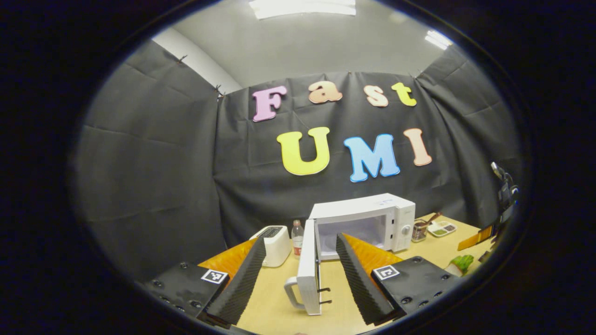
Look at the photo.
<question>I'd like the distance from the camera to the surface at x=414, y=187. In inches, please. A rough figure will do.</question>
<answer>From the lens, the surface at x=414, y=187 is about 31 inches away.</answer>
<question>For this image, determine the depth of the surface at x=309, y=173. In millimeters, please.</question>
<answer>In this image, the depth of the surface at x=309, y=173 is roughly 914 millimeters.</answer>
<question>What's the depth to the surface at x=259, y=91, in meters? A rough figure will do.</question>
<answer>The surface at x=259, y=91 sits 1.11 meters from the camera.</answer>
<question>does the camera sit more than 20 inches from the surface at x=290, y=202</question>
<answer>Yes</answer>
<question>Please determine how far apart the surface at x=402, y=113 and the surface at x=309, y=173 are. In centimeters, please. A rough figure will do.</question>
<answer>The real-world distance between the surface at x=402, y=113 and the surface at x=309, y=173 is approximately 93 centimeters.</answer>
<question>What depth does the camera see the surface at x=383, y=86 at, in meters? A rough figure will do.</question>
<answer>The surface at x=383, y=86 sits 0.95 meters from the camera.</answer>
